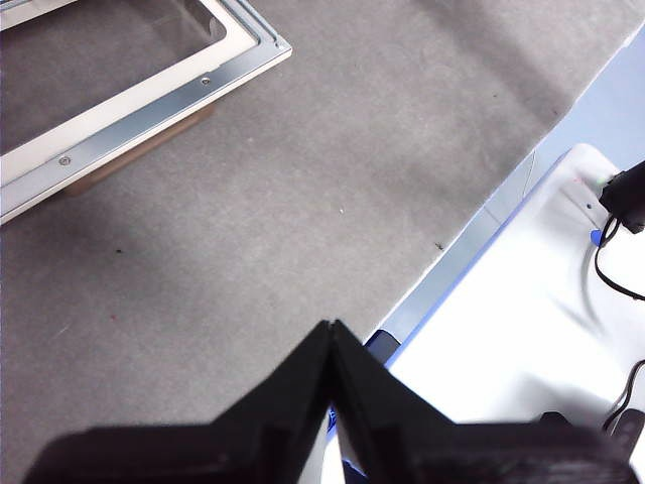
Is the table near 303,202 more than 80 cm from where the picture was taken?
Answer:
no
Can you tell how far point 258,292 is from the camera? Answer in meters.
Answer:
0.362 m
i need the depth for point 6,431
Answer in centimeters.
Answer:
28.7 cm
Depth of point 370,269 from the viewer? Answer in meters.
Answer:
0.396 m
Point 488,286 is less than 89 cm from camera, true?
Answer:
yes
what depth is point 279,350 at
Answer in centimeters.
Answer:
35.2 cm
